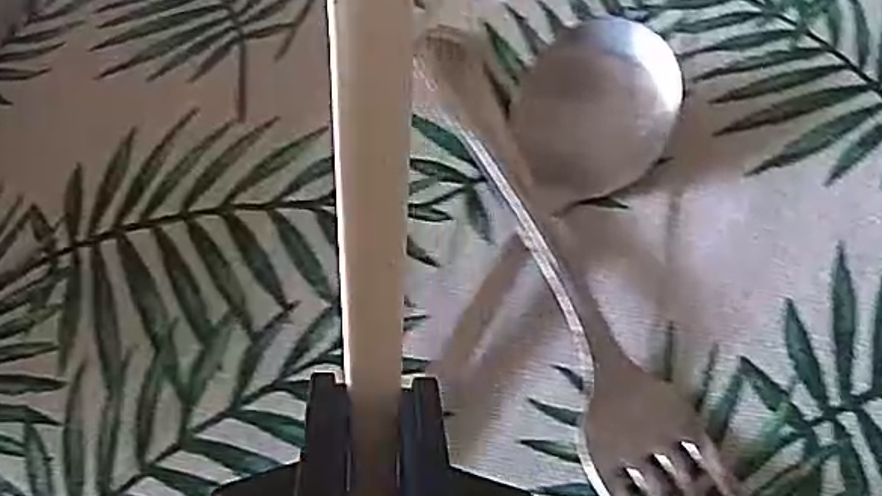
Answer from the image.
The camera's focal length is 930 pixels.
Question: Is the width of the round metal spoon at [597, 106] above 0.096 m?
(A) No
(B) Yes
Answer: (A)

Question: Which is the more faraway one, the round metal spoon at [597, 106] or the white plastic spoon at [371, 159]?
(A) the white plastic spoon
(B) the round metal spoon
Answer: (B)

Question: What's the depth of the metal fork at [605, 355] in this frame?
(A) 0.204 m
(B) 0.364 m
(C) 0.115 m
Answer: (A)

